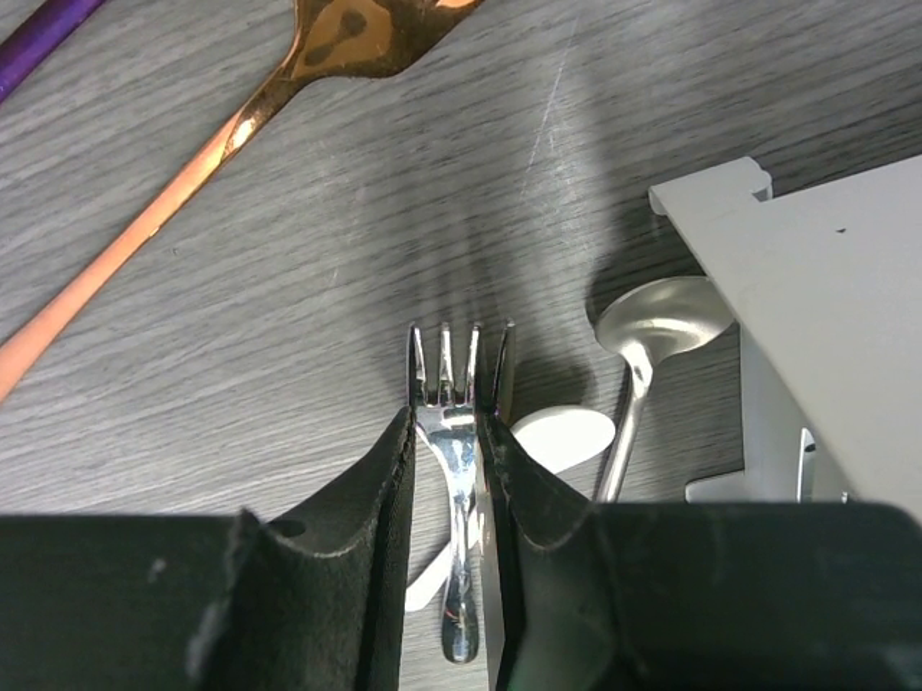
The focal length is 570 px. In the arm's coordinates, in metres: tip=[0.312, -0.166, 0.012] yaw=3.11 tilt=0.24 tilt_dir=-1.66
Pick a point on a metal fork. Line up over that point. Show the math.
Metal fork: pixel (447, 423)
Spot straight below the gripper: (449, 417)
Offset right in the image: about -0.001 m
Offset up in the image: about 0.002 m
Image right, in the arm's axes = (cos(yaw), sin(yaw)) = (cos(3.11), sin(3.11)) = (-1.000, 0.032)
Image up, in the arm's axes = (-sin(yaw), cos(yaw)) = (-0.032, -1.000)
Move = offset right * image right + offset up * image up = -0.001 * (-1.000, 0.032) + 0.002 * (-0.032, -1.000) = (0.001, -0.002) m
New position = tip + move = (0.312, -0.166) + (0.001, -0.002) = (0.313, -0.168) m
Length of the move = sqrt(0.001^2 + (-0.002)^2) = 0.002 m
Lined up before moving (within 0.02 m)? 0.002 < 0.02, so yes
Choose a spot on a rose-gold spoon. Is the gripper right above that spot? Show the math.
Rose-gold spoon: pixel (343, 36)
Spot straight below the gripper: (449, 417)
Offset right in the image: about -0.017 m
Offset up in the image: about 0.090 m
Image right, in the arm's axes = (cos(yaw), sin(yaw)) = (cos(3.11), sin(3.11)) = (-1.000, 0.032)
Image up, in the arm's axes = (-sin(yaw), cos(yaw)) = (-0.032, -1.000)
Move = offset right * image right + offset up * image up = -0.017 * (-1.000, 0.032) + 0.090 * (-0.032, -1.000) = (0.014, -0.091) m
New position = tip + move = (0.312, -0.166) + (0.014, -0.091) = (0.326, -0.257) m
Length of the move = sqrt(0.014^2 + (-0.091)^2) = 0.092 m
Lined up (within 0.02 m)? 0.092 >= 0.02, so no
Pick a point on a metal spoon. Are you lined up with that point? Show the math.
Metal spoon: pixel (667, 317)
Spot straight below the gripper: (449, 417)
Offset right in the image: about 0.046 m
Offset up in the image: about 0.038 m
Image right, in the arm's axes = (cos(yaw), sin(yaw)) = (cos(3.11), sin(3.11)) = (-1.000, 0.032)
Image up, in the arm's axes = (-sin(yaw), cos(yaw)) = (-0.032, -1.000)
Move = offset right * image right + offset up * image up = 0.046 * (-1.000, 0.032) + 0.038 * (-0.032, -1.000) = (-0.047, -0.037) m
New position = tip + move = (0.312, -0.166) + (-0.047, -0.037) = (0.265, -0.203) m
Length of the move = sqrt((-0.047)^2 + (-0.037)^2) = 0.060 m
Lined up (within 0.02 m)? 0.060 >= 0.02, so no
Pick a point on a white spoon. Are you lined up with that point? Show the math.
White spoon: pixel (562, 435)
Spot straight below the gripper: (449, 417)
Offset right in the image: about 0.029 m
Offset up in the image: about 0.000 m
Image right, in the arm's axes = (cos(yaw), sin(yaw)) = (cos(3.11), sin(3.11)) = (-1.000, 0.032)
Image up, in the arm's axes = (-sin(yaw), cos(yaw)) = (-0.032, -1.000)
Move = offset right * image right + offset up * image up = 0.029 * (-1.000, 0.032) + 0.000 * (-0.032, -1.000) = (-0.029, 0.001) m
New position = tip + move = (0.312, -0.166) + (-0.029, 0.001) = (0.283, -0.165) m
Length of the move = sqrt((-0.029)^2 + 0.001^2) = 0.029 m
Lined up (within 0.02 m)? 0.029 >= 0.02, so no
